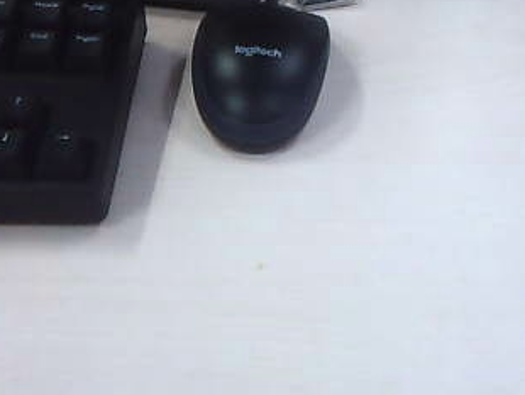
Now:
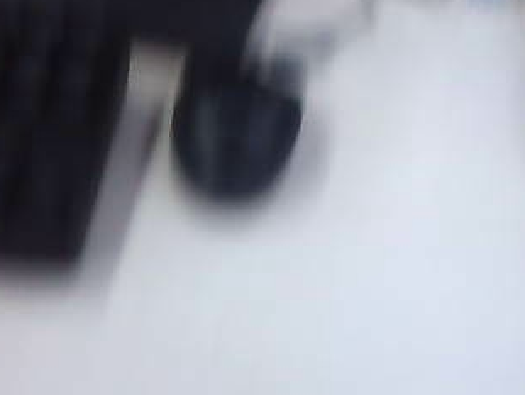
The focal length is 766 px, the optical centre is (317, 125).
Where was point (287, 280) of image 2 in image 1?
[326, 218]
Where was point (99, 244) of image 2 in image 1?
[129, 200]
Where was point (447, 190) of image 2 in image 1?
[490, 117]
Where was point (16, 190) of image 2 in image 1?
[36, 149]
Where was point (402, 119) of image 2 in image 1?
[435, 53]
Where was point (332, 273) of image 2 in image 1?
[374, 208]
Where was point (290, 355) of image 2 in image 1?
[336, 290]
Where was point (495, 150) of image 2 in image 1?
out of view
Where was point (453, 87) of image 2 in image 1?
[486, 16]
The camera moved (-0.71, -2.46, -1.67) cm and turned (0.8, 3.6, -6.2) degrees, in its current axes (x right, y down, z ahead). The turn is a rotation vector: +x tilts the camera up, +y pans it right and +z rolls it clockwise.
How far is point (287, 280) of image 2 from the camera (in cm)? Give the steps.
In image 1: (326, 218)
Lens distortion: small
With the camera's turn undone = (326, 218) rotated by (-0.8, -3.6, 6.2) degrees = (267, 227)
Parallax in y = 227 - 280 = -53 px
Pixels from centre = 227 - 125 = 102 px
Depth = (focal length · move down - pixels from centre · move ahead) / parallax = (766 · (-2.46) - 102 · (-1.67)) / (-53) = (-1884.36 - (-170.34)) / (-53) = -1714.02 / (-53) = 32.3 cm
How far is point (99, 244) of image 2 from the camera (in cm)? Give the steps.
In image 1: (129, 200)
Lens distortion: small
With the camera's turn undone = (129, 200) rotated by (-0.8, -3.6, 6.2) degrees = (69, 188)
Parallax in y = 188 - 244 = -56 px
Pixels from centre = 188 - 125 = 63 px
Depth = (focal length · move down - pixels from centre · move ahead) / parallax = (766 · (-2.46) - 63 · (-1.67)) / (-56) = (-1884.36 - (-105.21)) / (-56) = -1779.15 / (-56) = 31.8 cm
